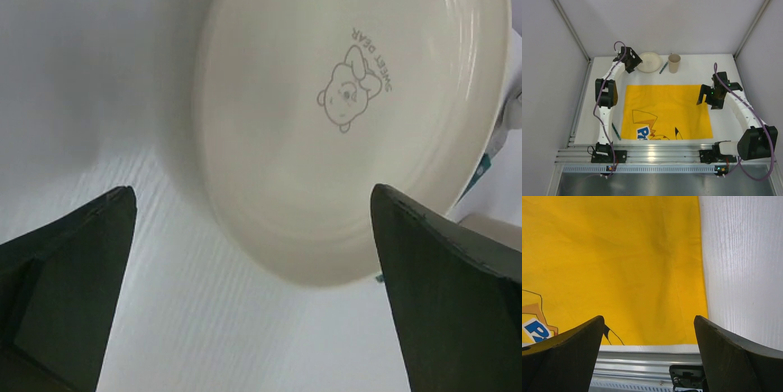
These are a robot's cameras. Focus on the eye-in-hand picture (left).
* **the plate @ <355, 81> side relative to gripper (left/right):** right
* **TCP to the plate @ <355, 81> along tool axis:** 0.08 m
